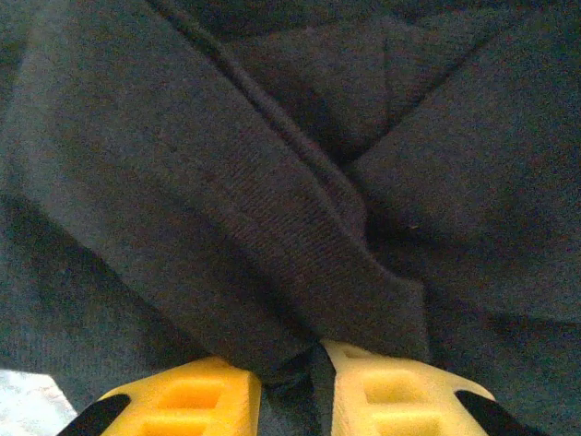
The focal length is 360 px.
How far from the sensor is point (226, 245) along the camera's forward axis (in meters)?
0.09

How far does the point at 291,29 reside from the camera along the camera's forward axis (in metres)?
0.08

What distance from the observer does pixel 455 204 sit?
0.300 feet

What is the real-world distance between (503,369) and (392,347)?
4.1 centimetres

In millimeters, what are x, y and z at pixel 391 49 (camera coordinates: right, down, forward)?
(23, -39, 83)

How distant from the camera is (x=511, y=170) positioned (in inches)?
3.53

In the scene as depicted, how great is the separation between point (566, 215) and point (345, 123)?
59mm

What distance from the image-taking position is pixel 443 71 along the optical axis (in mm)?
85

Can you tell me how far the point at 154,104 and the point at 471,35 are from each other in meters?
0.07

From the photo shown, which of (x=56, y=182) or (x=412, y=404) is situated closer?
(x=412, y=404)

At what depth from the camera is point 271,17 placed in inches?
3.25

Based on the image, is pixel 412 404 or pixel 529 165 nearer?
pixel 412 404

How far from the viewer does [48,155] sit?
81 millimetres

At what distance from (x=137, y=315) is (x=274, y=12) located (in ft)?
0.27

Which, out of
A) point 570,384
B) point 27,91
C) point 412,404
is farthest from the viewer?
point 570,384

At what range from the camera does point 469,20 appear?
0.270ft

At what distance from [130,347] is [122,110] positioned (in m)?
0.06

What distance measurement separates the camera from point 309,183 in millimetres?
79

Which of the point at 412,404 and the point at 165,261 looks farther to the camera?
the point at 165,261

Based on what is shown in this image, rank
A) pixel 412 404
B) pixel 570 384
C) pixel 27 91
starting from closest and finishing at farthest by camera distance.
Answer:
1. pixel 412 404
2. pixel 27 91
3. pixel 570 384

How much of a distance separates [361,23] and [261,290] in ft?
0.22

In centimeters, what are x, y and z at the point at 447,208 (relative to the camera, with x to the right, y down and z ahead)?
(4.0, -0.2, 9.2)

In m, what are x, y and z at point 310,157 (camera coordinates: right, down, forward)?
(0.005, -0.014, 0.083)
